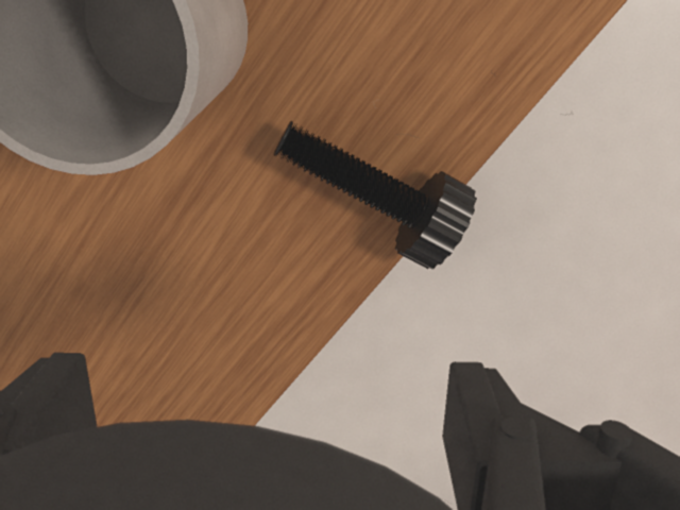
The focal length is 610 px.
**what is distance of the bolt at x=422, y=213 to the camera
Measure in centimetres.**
24.6

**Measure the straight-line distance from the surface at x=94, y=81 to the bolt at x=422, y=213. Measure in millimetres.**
135

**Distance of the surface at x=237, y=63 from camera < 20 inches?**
Yes

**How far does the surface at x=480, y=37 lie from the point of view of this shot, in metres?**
0.244

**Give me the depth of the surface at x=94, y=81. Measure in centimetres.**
22.9

